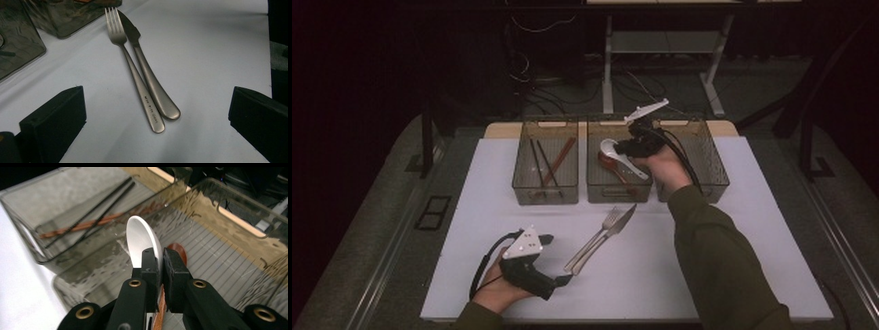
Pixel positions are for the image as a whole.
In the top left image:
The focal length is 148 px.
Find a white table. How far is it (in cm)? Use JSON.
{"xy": [210, 51], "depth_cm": 21.6}
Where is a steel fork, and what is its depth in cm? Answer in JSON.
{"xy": [130, 64], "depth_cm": 18.1}
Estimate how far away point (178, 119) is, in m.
0.14
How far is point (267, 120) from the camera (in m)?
0.06
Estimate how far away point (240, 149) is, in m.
0.13
